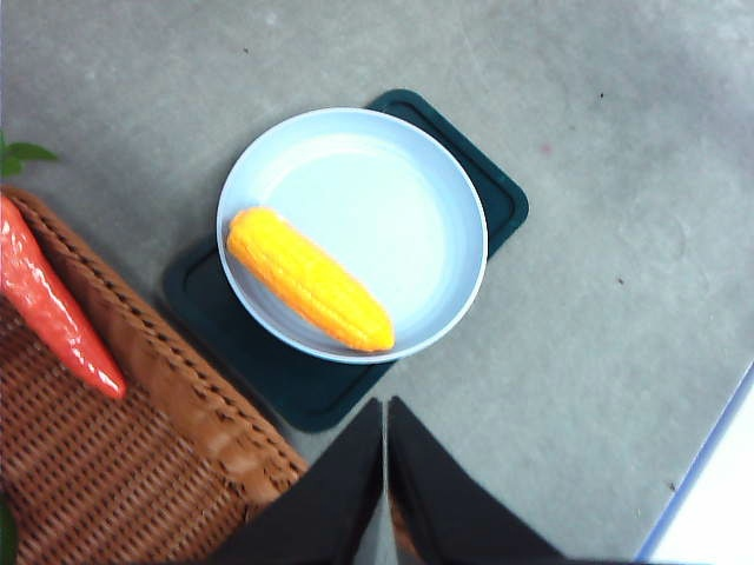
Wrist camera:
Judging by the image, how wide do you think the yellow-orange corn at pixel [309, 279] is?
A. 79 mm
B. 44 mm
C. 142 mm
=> B
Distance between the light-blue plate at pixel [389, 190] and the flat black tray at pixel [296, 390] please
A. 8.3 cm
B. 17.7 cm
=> B
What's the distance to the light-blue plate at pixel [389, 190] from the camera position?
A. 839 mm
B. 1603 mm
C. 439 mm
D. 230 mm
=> C
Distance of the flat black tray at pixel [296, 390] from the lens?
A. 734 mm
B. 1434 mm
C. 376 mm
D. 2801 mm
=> C
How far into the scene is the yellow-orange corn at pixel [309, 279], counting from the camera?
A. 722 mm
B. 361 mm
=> B
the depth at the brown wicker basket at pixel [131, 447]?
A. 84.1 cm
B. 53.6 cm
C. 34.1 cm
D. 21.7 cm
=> C
